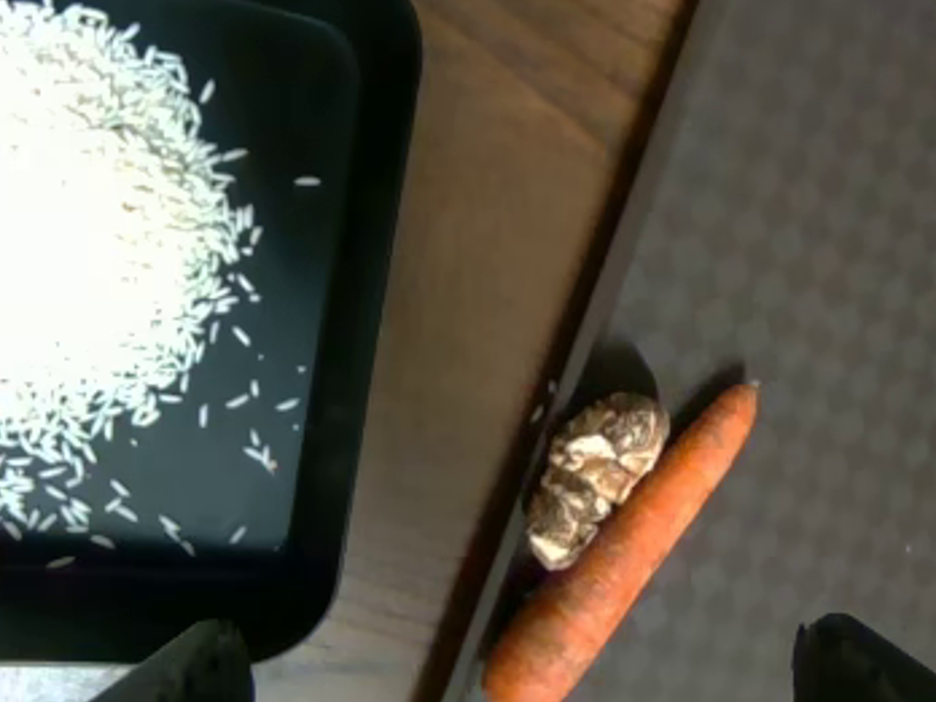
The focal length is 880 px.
Still short of the orange carrot-like stick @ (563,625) after the jaws advance 0.054 m straight ahead?
yes
Determine whether the black tray @ (278,12) is within 0.4 m of the end-effector fingertips.
yes
In order to align with the orange carrot-like stick, should the arm translate left or right?
right
